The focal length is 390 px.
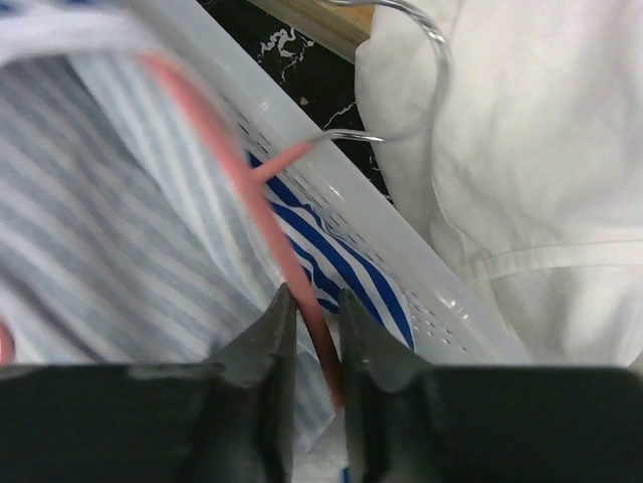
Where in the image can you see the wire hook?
[362, 137]

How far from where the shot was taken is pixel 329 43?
0.210m

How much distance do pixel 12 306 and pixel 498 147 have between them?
185mm

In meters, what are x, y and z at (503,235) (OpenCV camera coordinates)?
(0.081, -0.004, 0.178)

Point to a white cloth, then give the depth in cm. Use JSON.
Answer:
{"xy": [522, 151], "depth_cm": 16.3}

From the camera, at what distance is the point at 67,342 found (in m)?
0.121

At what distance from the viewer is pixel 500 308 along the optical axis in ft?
0.644

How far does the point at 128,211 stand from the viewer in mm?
137

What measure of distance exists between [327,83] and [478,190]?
109 mm

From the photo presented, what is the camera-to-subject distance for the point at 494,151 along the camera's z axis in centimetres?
16.8

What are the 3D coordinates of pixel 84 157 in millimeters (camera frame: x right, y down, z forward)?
(-81, -30, 131)

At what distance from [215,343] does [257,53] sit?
166mm

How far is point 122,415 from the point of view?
3.2 cm

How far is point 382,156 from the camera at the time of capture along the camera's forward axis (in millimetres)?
210

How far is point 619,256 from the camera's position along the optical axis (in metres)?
0.156

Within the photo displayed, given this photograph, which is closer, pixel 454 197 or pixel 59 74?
pixel 59 74

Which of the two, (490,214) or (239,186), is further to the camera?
(490,214)

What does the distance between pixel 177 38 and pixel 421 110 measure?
0.108 meters

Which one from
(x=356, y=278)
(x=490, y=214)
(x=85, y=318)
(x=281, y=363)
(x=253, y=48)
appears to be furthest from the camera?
(x=253, y=48)
